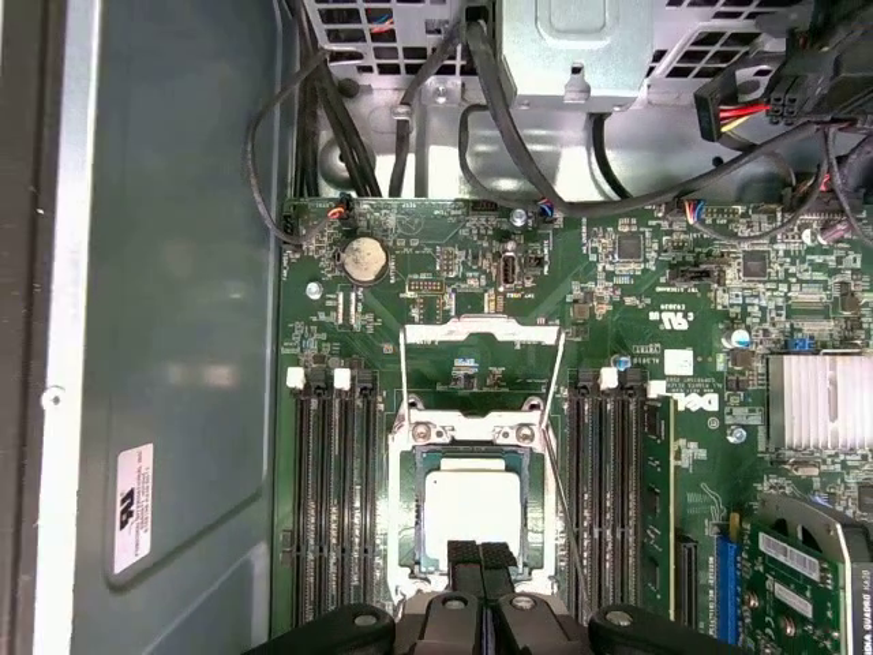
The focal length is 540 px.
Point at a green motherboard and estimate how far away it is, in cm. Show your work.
Location: (632, 328)
Endpoints: (277, 413), (791, 432)
Apparent size = sqrt((791 - 277)^2 + (432 - 413)^2) = 514 px
True size: about 22.9 cm
Distance from the camera = focal length * true size / apparent size = 540 * 22.9 / 514 = 24.1 cm
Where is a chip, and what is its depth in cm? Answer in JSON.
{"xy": [629, 246], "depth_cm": 25.0}
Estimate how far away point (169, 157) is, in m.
0.15
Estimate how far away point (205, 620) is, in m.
0.19
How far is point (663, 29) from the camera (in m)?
0.22
